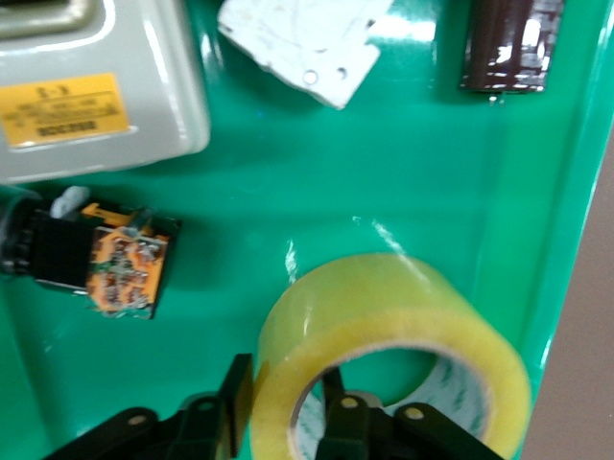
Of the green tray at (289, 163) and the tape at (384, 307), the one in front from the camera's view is the tape.
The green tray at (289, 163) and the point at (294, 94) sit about 2.7 centimetres from each other.
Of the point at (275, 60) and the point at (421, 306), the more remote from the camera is the point at (421, 306).
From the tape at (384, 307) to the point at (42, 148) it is 11.1 centimetres.
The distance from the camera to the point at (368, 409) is 11.5 centimetres.
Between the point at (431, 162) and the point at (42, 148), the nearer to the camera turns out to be the point at (42, 148).
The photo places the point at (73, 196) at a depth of 13.0 centimetres.
